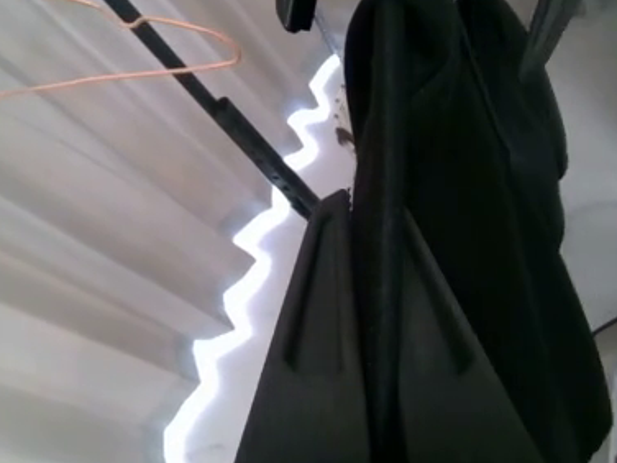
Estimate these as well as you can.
How far is the spot at pixel (117, 202) from me, looking through this camera? Measure in inches. about 47.0 inches
Between the spot at pixel (250, 74) and the spot at pixel (137, 46), what's the distance? Measure in inches. about 14.8 inches
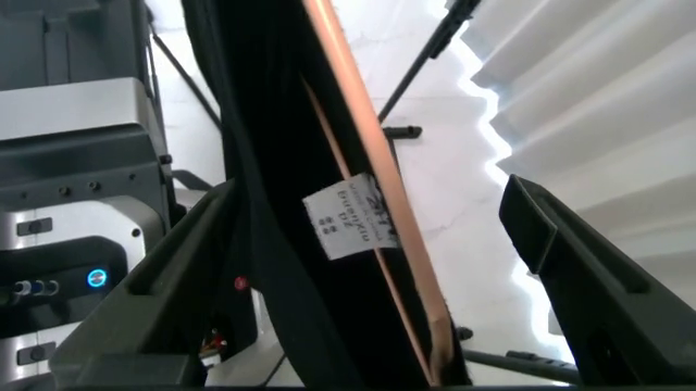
How far is the spot at pixel (417, 204) from me, looking through this camera? Measure in inches. about 47.7 inches
Between the spot at pixel (593, 66) and the spot at pixel (172, 34), what's the distance? Measure in inches. about 52.4 inches
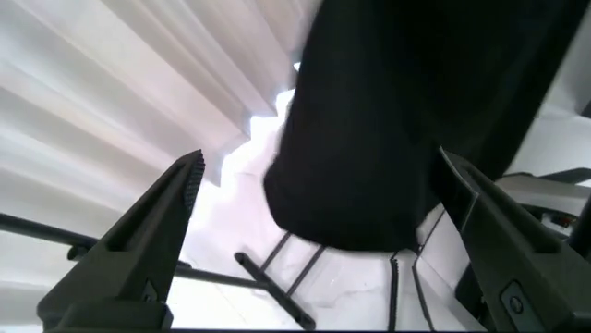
How far is the spot at pixel (232, 203) from me, looking through this camera? Measure in inches. about 50.6 inches
Between the spot at pixel (561, 151) and the spot at pixel (204, 250), what's the distance? Measure in inches. about 51.5 inches
